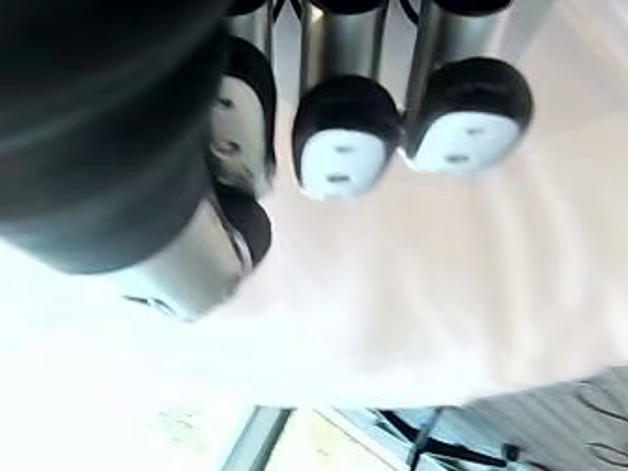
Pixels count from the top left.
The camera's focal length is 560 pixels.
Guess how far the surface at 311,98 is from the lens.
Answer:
Roughly 4.4 inches
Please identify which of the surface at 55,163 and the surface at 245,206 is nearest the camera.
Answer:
The surface at 55,163
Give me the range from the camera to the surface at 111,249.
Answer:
Roughly 3.2 inches
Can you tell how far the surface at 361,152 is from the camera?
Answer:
Roughly 4.5 inches
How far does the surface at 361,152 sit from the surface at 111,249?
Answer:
Roughly 2.1 inches
